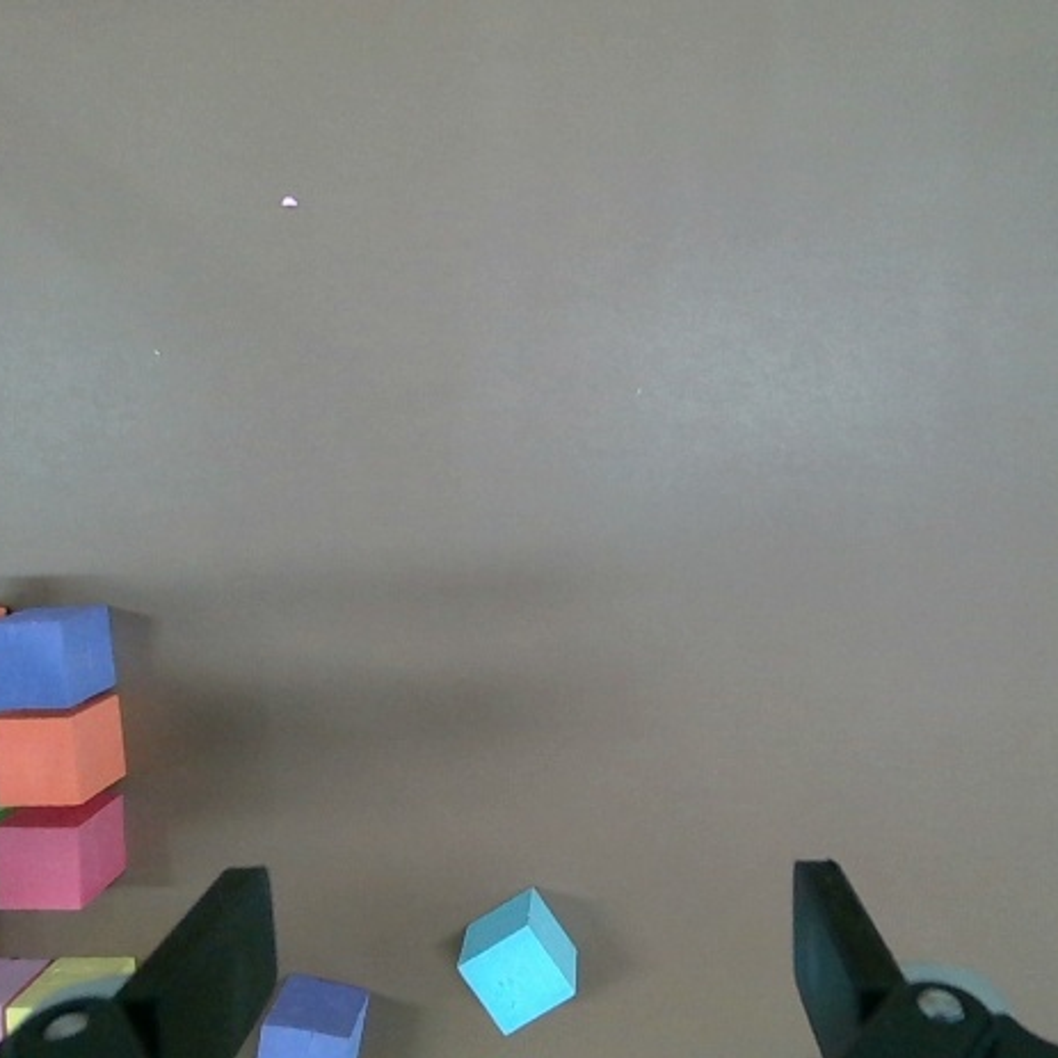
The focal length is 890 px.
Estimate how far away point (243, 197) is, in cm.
60.7
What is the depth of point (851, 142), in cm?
59.5
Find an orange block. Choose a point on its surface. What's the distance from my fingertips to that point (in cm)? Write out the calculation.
Where the fingertips would meet: pixel (536, 874), depth ~ 16.4 cm
Orange block: pixel (53, 759), depth ~ 58.8 cm
Forward = object depth - fingertip depth = 58.8 - 16.4 = 42.4 cm
Right of the fingertips ~ -35.2 cm
Down from the fingertips ~ 8.0 cm
Total distance = sqrt(forward**2 + right**2 + down**2) = sqrt(42.4**2 + (-35.2)**2 + 8.0**2) = 55.7 cm
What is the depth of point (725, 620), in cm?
63.3
